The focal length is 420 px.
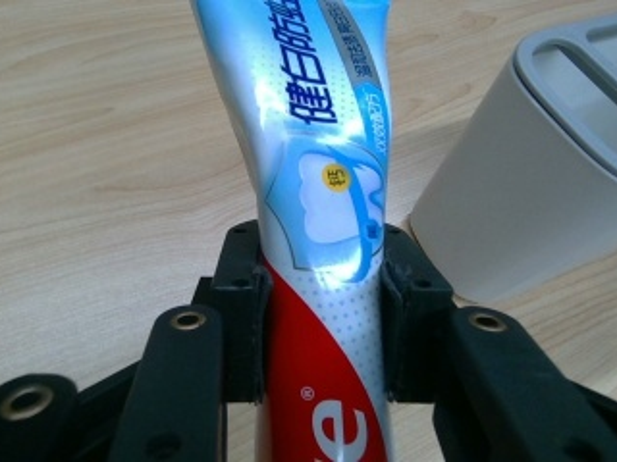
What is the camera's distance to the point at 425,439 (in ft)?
0.639

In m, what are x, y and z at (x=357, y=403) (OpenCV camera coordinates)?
(0.009, 0.032, 0.078)

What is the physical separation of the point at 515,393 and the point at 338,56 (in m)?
0.072

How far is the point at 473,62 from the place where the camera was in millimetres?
341

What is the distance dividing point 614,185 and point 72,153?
0.831 feet

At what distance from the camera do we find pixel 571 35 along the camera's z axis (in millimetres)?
169

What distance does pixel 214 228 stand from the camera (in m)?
0.227

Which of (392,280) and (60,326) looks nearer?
(392,280)

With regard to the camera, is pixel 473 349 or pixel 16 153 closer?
pixel 473 349

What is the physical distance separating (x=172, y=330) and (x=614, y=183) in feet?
0.465

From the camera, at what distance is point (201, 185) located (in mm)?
238

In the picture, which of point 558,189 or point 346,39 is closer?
point 346,39

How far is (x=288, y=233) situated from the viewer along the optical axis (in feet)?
0.277

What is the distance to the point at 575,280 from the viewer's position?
0.255 metres

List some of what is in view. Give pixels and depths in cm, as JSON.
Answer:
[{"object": "tube", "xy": [317, 183], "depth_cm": 8.6}]

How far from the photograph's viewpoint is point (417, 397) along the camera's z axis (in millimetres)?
83

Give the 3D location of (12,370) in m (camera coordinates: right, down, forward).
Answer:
(-0.131, 0.062, 0.173)

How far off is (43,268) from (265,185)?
16.9 cm
